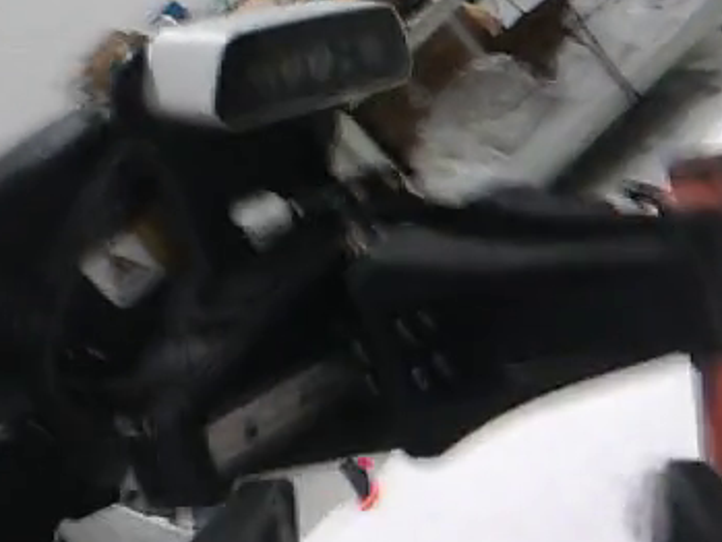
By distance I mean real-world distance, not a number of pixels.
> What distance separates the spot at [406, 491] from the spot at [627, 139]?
The Euclidean distance from the spot at [406, 491] to the spot at [627, 139] measures 158 cm.
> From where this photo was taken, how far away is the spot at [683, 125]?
The spot at [683, 125] sits 205 cm from the camera.
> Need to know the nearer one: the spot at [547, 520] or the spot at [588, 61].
Of the spot at [547, 520] and the spot at [588, 61], nearest the camera position is the spot at [547, 520].
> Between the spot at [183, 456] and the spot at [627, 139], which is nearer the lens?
Between the spot at [627, 139] and the spot at [183, 456], the one that comes first in depth is the spot at [183, 456].
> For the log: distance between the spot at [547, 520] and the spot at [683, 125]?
The straight-line distance between the spot at [547, 520] and the spot at [683, 125] is 158 cm.
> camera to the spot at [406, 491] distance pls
Along the camera's viewing axis, the spot at [406, 491] is 80 cm out.
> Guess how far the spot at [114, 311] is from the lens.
The spot at [114, 311] has a depth from the camera of 28 cm.
